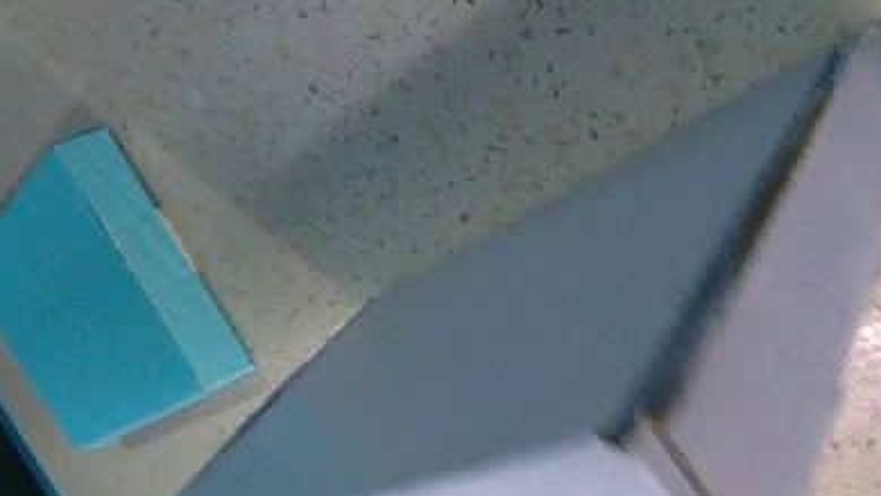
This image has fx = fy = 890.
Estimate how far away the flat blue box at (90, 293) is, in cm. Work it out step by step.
True size: about 13.2 cm
Opposite edges: (22, 185), (167, 414)
Apparent size = sqrt((167 - 22)^2 + (414 - 185)^2) = 271 px
Distance from the camera = focal length * true size / apparent size = 890 * 13.2 / 271 = 43.4 cm
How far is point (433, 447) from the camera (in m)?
0.15
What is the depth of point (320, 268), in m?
0.36
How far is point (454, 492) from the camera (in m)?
0.14
